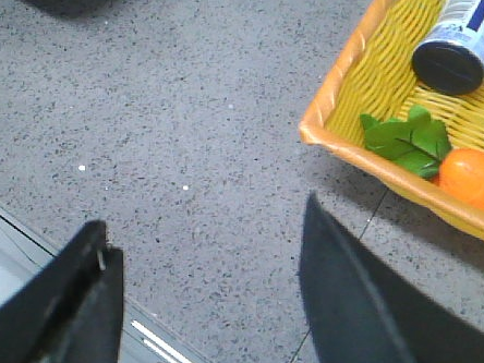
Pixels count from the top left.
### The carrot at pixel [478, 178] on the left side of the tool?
no

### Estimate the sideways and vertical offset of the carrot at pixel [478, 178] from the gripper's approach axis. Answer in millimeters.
149 mm to the right; 68 mm down

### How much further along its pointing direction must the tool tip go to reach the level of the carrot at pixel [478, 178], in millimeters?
roughly 166 mm

